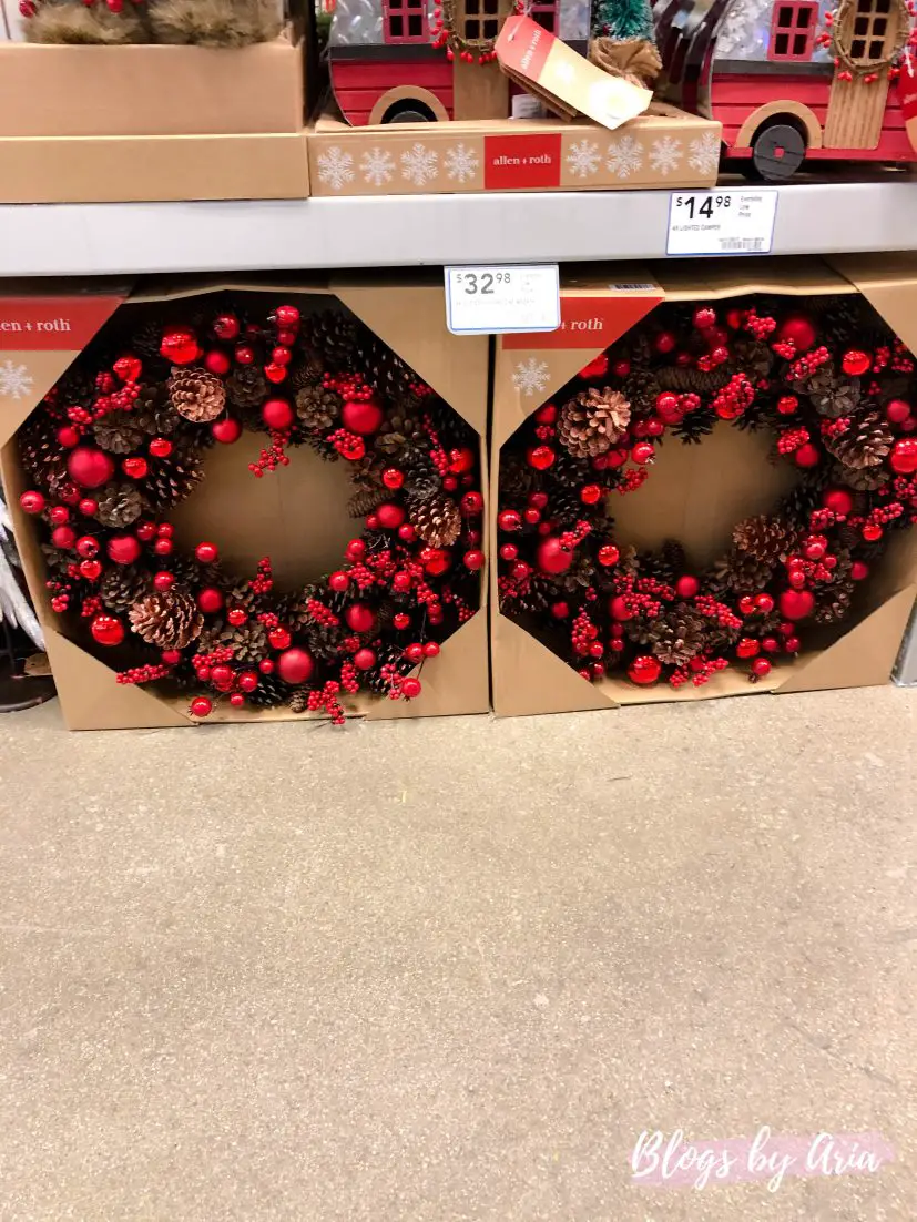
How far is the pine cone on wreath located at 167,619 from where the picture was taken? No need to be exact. 6 feet
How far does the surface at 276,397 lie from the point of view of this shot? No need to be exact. 6 feet
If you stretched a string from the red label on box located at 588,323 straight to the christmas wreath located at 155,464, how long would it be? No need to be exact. 2 feet
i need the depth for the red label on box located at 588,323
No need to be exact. 5 feet
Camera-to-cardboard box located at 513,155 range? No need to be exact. 5 feet
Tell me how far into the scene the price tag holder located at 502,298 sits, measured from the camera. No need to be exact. 5 feet
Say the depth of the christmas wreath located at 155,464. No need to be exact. 6 feet
